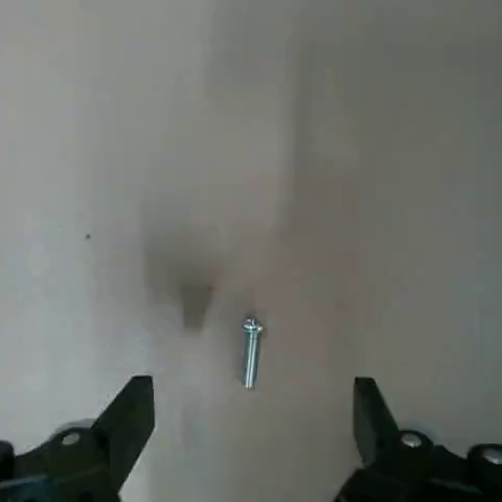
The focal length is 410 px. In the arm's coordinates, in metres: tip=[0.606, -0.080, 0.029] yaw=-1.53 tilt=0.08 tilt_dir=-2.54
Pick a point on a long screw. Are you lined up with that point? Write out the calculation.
Long screw: pixel (251, 354)
Where the gripper would land: (257, 355)
Error right in the picture ≈ -0.003 m
Error up in the picture ≈ 0.000 m
Picture right, in the arm's axes = (cos(yaw), sin(yaw)) = (cos(-1.53), sin(-1.53)) = (0.041, -0.999)
Picture up, in the arm's axes = (-sin(yaw), cos(yaw)) = (0.999, 0.041)
Move = error right * picture right + error up * picture up = -0.003 * (0.041, -0.999) + 0.000 * (0.999, 0.041) = (0.000, 0.003) m
Goal = tip + move = (0.606, -0.080) + (0.000, 0.003) = (0.606, -0.077) m
Distance to move = sqrt(0.000^2 + 0.003^2) = 0.003 m
Lined up (within 0.02 m)? 0.003 < 0.02, so yes
